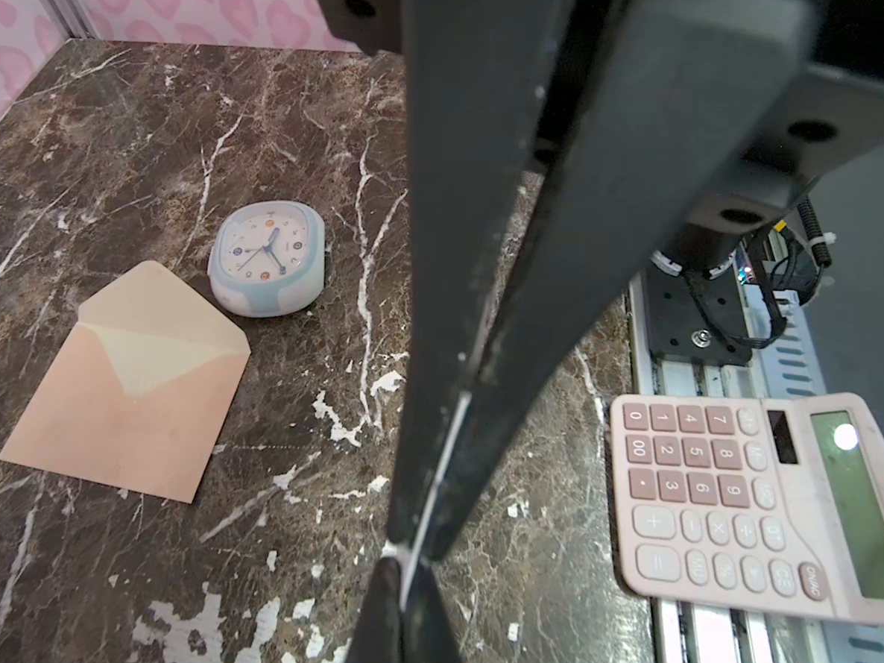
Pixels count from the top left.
(1) Am I right that the small clock is wider than 200 millimetres?
A) No
B) Yes
Solution: A) No
(2) Could you estimate how far the envelope is from the camera?
A) 670 millimetres
B) 385 millimetres
Solution: B) 385 millimetres
(3) What's the distance from my viewpoint to the small clock?
A) 808 millimetres
B) 416 millimetres
Solution: B) 416 millimetres
